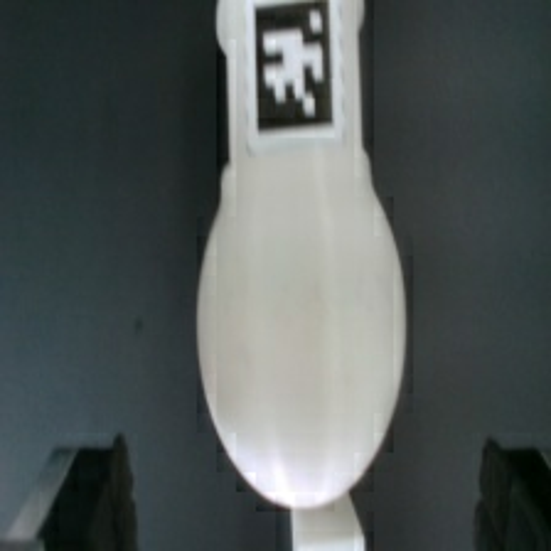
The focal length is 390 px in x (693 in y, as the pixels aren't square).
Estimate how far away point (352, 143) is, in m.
0.10
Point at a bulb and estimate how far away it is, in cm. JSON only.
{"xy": [301, 321], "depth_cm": 9.5}
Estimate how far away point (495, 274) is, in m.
0.15
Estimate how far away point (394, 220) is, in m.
0.15
